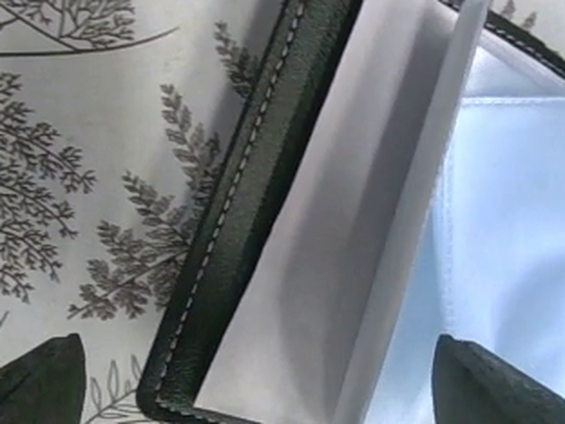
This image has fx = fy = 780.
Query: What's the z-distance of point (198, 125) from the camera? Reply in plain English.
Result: 17.2 centimetres, roughly.
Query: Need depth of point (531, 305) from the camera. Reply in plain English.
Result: Around 16.4 centimetres.
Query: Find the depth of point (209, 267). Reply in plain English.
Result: Roughly 16.1 centimetres.
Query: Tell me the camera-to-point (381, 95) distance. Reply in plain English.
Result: Somewhere near 16.0 centimetres.
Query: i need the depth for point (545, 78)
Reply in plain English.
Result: Maybe 16.7 centimetres.
